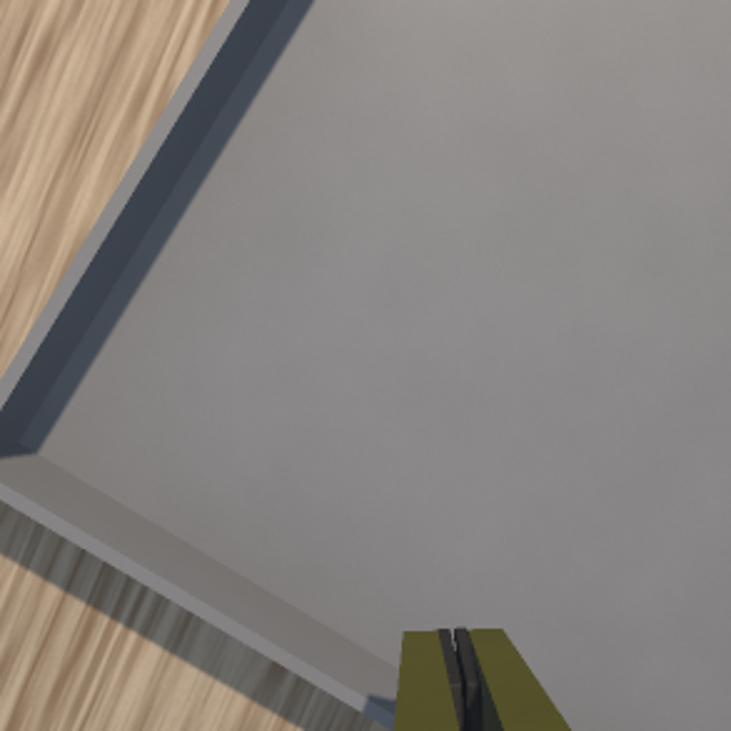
Q1. Distance, the spot at pixel (x=275, y=240) to the tray at (x=644, y=260)? Report lengths in cm. Tell me briefly.
A1. Just about 9.1 centimeters.

Q2. What is the distance between the spot at pixel (x=223, y=447) and the spot at pixel (x=590, y=560), measured point to point? Report lengths in cm. Answer in a sentence.
A2. My estimate is 9.6 centimeters.

Q3. What is the depth value of the tray at (x=644, y=260)? Report lengths in cm. Tell me briefly.
A3. Depth: 19.5 centimeters.

Q4. Determine whether the spot at pixel (x=590, y=560) is positioned at a distance of less than 30 centimeters from the camera. Answer yes or no.
A4. yes

Q5. What distance separates the spot at pixel (x=562, y=692) from the camera? Report lengths in cm. Answer in a sentence.
A5. The camera is 20.5 centimeters from the spot at pixel (x=562, y=692).

Q6. The spot at pixel (x=387, y=275) is how far from the spot at pixel (x=562, y=692)? Report lengths in cm. Tell me briefly.
A6. Close to 11.5 centimeters.

Q7. Looking at this photo, what's the depth of the spot at pixel (x=223, y=447)? Report lengths in cm. Answer in a sentence.
A7. I'd say 20.0 centimeters.

Q8. What's the distance from my viewpoint to the spot at pixel (x=387, y=275)? Report lengths in cm. Answer in a sentence.
A8. The camera is 19.6 centimeters from the spot at pixel (x=387, y=275).

